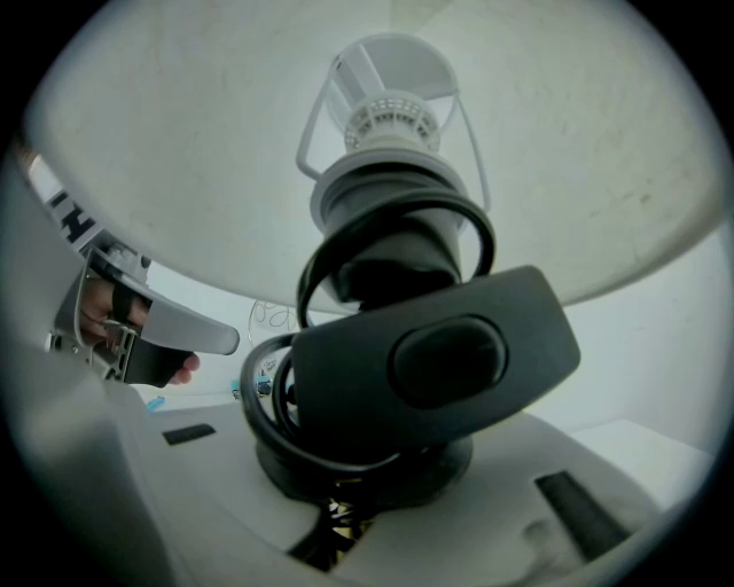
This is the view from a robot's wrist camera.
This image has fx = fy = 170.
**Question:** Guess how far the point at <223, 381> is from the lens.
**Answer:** approximately 37.8 cm

